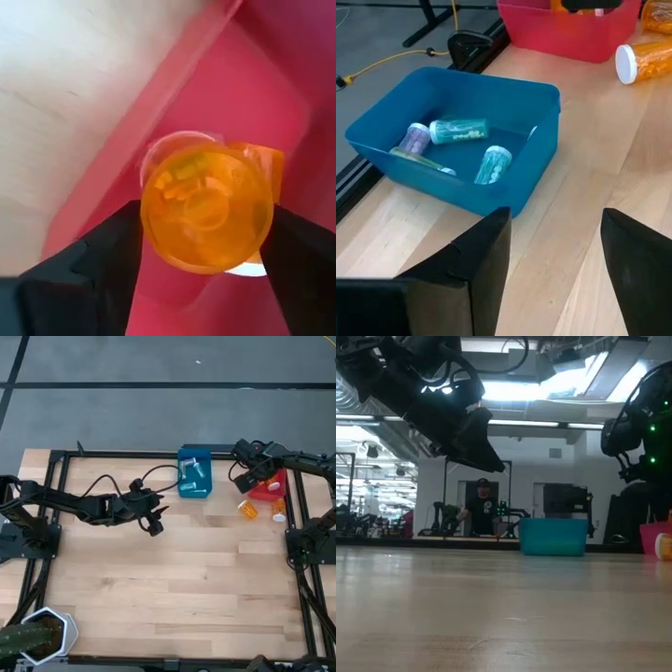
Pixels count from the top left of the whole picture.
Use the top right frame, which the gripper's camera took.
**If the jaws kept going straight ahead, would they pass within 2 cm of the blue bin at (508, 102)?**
No

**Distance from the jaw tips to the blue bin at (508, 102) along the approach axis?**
Around 23.4 cm forward.

